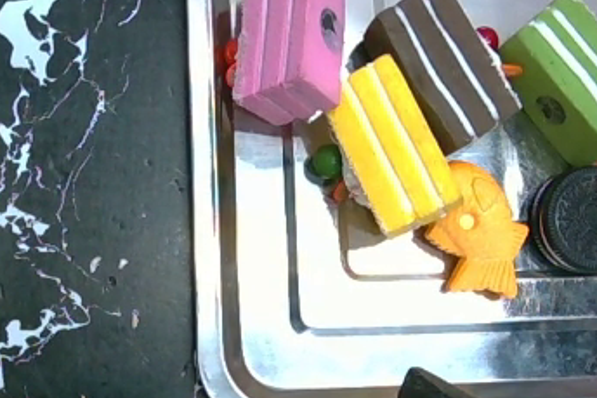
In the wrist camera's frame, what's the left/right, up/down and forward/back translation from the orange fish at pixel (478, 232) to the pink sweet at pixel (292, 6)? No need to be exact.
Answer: 8 centimetres left, 8 centimetres up, 3 centimetres back
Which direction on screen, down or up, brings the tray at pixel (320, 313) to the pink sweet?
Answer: up
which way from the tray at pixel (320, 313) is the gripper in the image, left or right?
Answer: left
